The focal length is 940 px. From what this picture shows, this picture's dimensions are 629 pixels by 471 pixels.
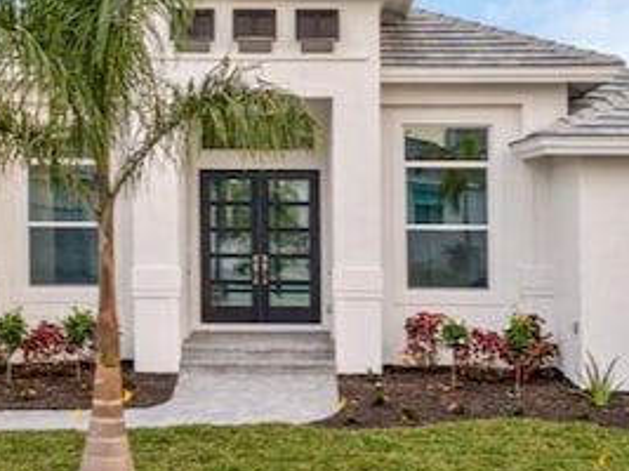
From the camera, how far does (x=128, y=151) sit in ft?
24.6

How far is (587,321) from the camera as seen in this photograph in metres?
11.6

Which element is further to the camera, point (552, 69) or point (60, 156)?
point (552, 69)

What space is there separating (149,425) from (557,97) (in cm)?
714

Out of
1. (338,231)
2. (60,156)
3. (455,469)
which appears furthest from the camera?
(338,231)

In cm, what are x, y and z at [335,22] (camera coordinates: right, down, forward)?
(27, -274, 1205)

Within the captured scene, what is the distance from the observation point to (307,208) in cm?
1372

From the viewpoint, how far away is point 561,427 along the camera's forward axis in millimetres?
9669

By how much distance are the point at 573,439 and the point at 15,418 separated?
5700 millimetres

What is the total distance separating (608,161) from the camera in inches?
457

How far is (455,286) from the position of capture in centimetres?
1312

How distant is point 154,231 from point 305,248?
267 cm

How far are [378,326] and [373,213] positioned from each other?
56.9 inches

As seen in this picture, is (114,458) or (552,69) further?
(552,69)

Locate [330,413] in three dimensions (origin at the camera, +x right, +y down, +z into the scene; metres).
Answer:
(0.17, 1.91, 10.25)

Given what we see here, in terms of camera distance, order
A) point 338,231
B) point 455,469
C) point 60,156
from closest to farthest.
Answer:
point 60,156, point 455,469, point 338,231

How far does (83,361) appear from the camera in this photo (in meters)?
12.3

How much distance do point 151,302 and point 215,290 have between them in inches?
74.3

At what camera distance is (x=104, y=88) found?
6.71m

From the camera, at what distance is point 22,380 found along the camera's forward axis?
1169cm

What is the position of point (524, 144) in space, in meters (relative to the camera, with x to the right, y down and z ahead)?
(2.69, -1.18, 12.27)

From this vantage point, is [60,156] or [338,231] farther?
[338,231]

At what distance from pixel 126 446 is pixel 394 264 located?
21.2 feet
